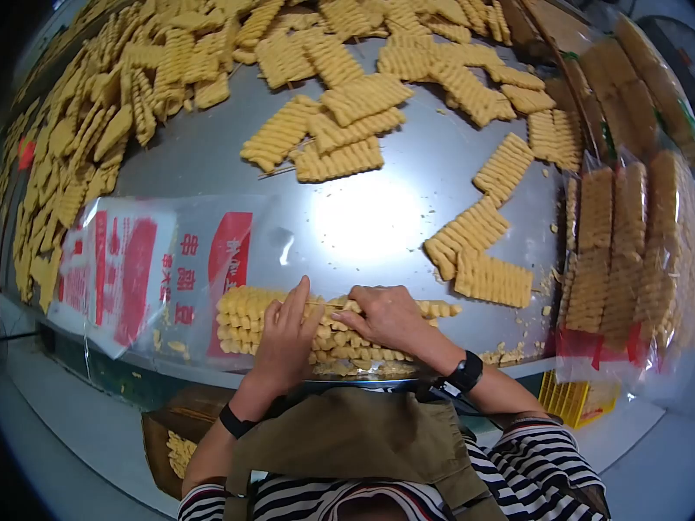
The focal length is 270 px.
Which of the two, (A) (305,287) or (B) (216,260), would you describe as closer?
(A) (305,287)

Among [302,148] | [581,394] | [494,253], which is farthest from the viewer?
[581,394]

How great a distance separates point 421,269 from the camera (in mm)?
436

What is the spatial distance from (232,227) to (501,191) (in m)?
0.489

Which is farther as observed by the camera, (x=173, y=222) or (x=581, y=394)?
(x=581, y=394)

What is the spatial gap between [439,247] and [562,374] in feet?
1.216

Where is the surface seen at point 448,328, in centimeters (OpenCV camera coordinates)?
(17.0, 11.7, 42.1)

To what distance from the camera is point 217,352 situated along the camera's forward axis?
0.402m

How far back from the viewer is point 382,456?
0.548 feet

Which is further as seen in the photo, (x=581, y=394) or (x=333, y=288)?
(x=581, y=394)

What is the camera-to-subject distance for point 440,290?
1.423 feet

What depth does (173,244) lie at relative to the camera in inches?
16.69

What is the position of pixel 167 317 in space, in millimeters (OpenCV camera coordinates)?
(-342, 106, 411)

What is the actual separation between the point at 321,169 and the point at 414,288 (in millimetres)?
249

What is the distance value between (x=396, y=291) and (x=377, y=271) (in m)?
0.102

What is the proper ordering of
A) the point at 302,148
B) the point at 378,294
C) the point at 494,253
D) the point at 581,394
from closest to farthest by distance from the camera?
the point at 378,294 → the point at 302,148 → the point at 494,253 → the point at 581,394

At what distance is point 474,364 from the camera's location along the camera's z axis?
0.290 metres

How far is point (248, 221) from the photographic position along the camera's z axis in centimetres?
42.3

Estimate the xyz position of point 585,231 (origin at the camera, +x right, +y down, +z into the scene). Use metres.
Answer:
(0.461, -0.058, 0.366)

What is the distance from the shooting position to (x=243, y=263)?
0.422 metres

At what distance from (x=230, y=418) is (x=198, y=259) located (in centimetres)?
27.4

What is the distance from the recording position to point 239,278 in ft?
1.381

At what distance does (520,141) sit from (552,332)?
42.3 cm
